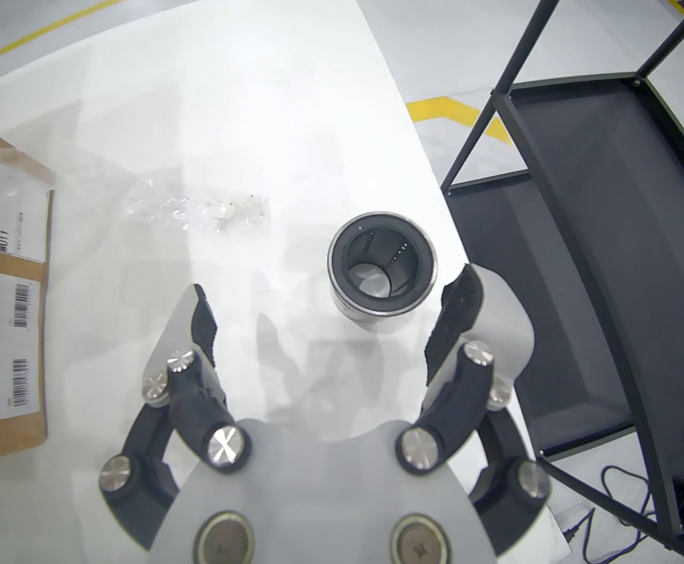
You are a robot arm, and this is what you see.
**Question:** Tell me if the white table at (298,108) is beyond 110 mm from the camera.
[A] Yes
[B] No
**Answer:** A

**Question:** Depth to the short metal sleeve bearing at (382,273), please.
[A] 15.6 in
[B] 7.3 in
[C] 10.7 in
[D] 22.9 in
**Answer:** B

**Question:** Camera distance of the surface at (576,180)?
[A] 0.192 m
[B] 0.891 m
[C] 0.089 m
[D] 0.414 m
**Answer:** D

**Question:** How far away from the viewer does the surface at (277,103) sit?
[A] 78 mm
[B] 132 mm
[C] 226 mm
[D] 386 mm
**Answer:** C

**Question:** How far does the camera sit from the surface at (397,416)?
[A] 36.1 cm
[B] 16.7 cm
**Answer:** B

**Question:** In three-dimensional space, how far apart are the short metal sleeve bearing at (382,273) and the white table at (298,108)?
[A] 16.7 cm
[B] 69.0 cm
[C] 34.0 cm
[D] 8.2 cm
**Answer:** A

